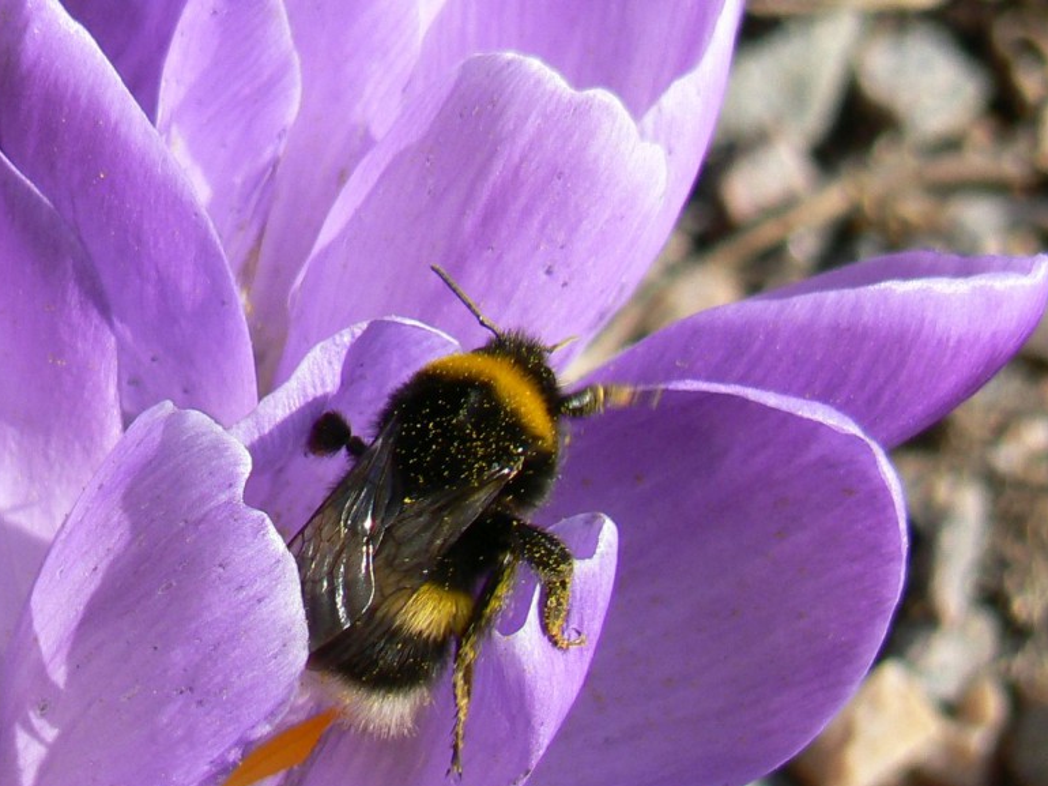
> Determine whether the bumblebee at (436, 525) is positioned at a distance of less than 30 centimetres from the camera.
Yep
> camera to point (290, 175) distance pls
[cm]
Roughly 13.5 centimetres from the viewpoint.
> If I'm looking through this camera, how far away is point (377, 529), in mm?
The depth is 126 millimetres.
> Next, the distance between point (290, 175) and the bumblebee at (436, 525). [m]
I'd say 0.020 metres.
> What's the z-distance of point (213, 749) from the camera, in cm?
Depth: 11.3 centimetres.
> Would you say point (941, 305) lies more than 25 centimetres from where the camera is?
Nope
